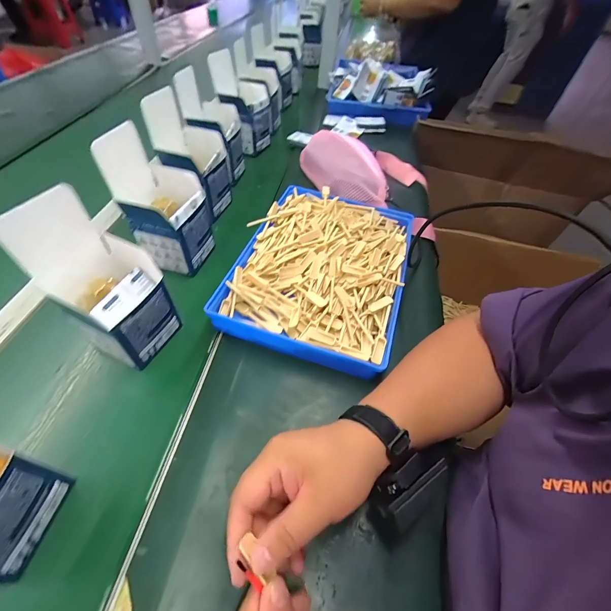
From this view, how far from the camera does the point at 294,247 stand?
1.552 feet

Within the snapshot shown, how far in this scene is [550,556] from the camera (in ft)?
0.638

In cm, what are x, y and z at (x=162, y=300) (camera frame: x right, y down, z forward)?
(-16.9, -0.6, 36.9)

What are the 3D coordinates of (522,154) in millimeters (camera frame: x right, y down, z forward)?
(572, -398, 824)

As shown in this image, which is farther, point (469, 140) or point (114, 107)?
point (114, 107)

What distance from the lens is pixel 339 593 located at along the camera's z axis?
0.268 metres

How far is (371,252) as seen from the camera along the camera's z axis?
18.57 inches

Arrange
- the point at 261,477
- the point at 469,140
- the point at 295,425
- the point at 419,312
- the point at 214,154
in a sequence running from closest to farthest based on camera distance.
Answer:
the point at 261,477 < the point at 295,425 < the point at 419,312 < the point at 214,154 < the point at 469,140

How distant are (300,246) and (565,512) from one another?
388mm

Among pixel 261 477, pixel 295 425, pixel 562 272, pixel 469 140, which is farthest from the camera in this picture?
pixel 562 272

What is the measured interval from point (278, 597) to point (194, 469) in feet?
0.488

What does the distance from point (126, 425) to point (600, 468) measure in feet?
1.379

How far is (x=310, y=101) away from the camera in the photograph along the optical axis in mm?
1024

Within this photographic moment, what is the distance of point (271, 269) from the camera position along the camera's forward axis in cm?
44.6

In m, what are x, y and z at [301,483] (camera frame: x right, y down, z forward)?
(-0.003, 0.132, 0.232)

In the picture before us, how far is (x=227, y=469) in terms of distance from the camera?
0.321m

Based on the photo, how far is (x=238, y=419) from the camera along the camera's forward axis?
0.349 m

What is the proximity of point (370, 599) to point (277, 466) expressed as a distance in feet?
0.512

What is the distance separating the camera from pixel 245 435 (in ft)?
1.119

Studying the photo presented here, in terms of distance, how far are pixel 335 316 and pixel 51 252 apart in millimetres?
310

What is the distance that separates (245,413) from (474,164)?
95.4 cm

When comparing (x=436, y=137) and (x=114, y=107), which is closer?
(x=436, y=137)

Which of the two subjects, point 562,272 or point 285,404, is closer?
point 285,404
